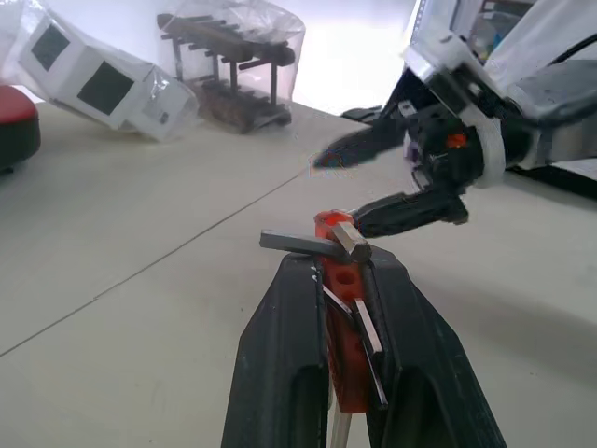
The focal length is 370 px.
The estimated distance from the surface at (104, 109) to the surface at (195, 31) is 20.2 cm.
The segment joining the surface at (250, 347) and the surface at (570, 286) has a length of 38.4 cm.
The camera is separated from the surface at (195, 31) by 54.1 cm.
Of the surface at (570, 286) and the surface at (104, 109), the one with the larger depth is the surface at (104, 109).
Comparing the surface at (150, 130) and the surface at (250, 347), the more distant object is the surface at (150, 130).
Looking at the surface at (430, 209) and the surface at (351, 270), the camera sits closer to the surface at (351, 270).
